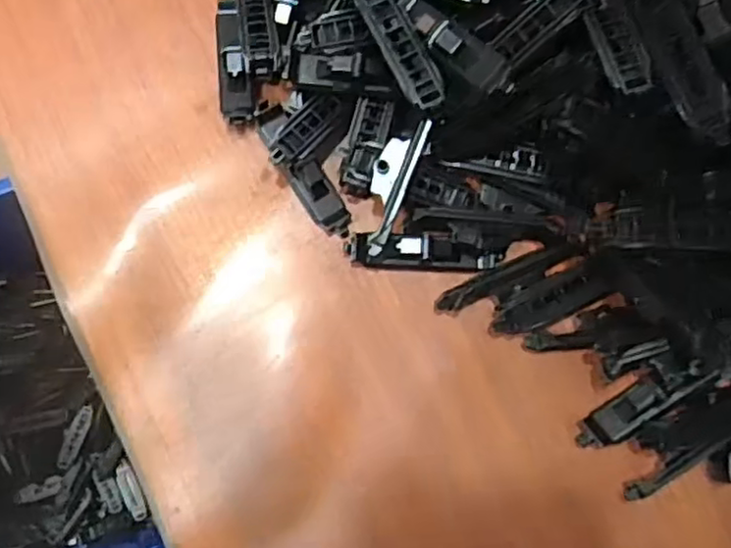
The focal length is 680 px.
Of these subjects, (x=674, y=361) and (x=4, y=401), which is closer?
(x=674, y=361)

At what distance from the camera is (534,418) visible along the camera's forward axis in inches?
14.38

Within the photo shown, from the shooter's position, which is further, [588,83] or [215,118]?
[215,118]

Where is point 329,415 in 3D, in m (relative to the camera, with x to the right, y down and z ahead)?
(-0.020, 0.072, 0.351)

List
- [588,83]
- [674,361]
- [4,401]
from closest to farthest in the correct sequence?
1. [588,83]
2. [674,361]
3. [4,401]

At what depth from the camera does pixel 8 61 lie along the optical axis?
359 millimetres

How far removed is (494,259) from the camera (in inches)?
14.36

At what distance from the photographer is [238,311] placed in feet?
1.158

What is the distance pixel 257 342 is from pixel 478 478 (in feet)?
0.431

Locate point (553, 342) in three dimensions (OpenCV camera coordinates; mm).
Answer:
(93, 34, 358)

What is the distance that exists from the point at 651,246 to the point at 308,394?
17.9 cm

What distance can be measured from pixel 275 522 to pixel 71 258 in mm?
171

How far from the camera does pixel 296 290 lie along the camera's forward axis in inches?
14.06

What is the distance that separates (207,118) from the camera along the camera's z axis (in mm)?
368

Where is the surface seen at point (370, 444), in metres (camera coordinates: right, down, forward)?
(0.001, 0.086, 0.351)

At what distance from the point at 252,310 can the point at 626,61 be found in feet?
0.705

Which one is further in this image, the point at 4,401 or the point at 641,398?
the point at 4,401

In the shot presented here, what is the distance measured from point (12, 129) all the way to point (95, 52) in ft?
0.211

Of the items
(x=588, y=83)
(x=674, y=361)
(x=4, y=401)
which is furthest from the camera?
(x=4, y=401)

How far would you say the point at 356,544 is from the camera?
34.4cm

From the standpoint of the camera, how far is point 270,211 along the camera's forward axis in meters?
0.363

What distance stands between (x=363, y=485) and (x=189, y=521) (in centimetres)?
8.8

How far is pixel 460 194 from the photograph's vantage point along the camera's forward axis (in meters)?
0.364
